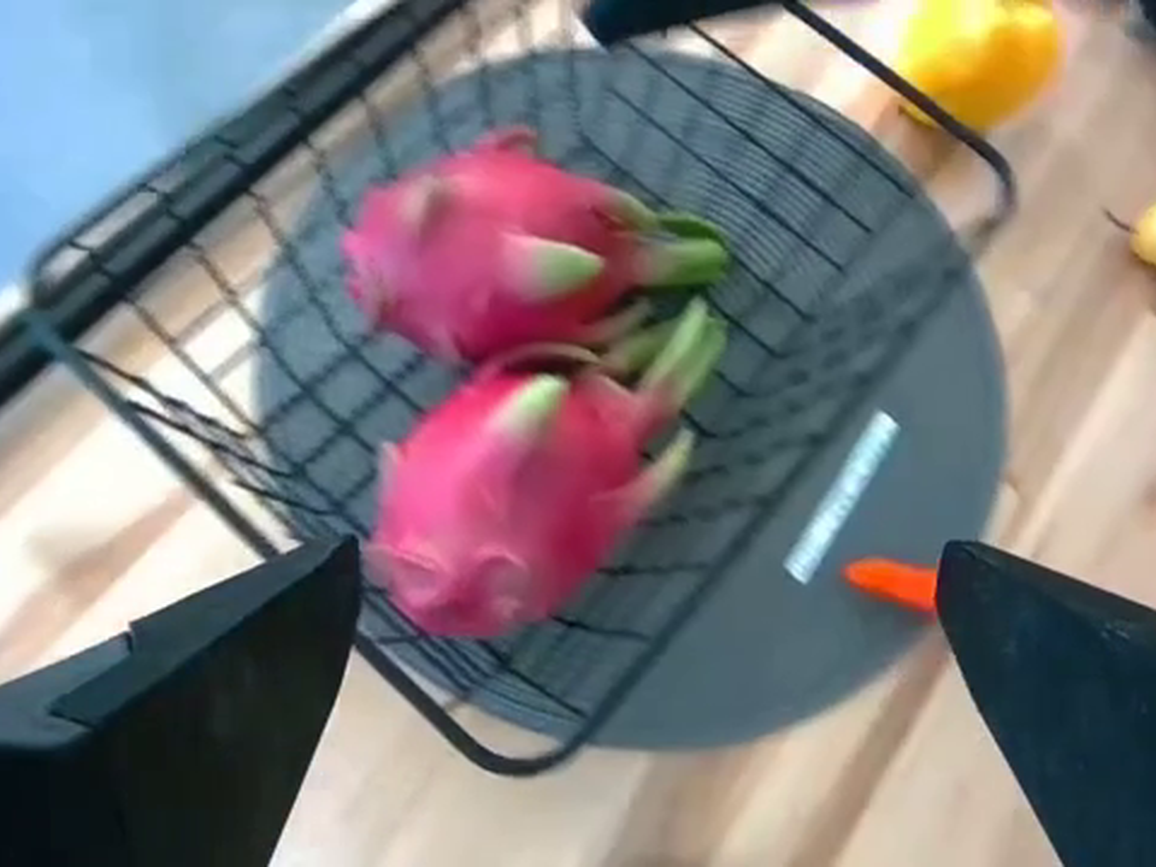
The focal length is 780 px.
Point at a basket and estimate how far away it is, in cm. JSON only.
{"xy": [234, 360], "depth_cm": 36.8}
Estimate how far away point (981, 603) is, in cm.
9.8
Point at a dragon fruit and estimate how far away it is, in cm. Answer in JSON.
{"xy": [502, 251], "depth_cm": 30.4}
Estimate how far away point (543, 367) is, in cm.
31.8
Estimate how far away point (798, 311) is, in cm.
40.6
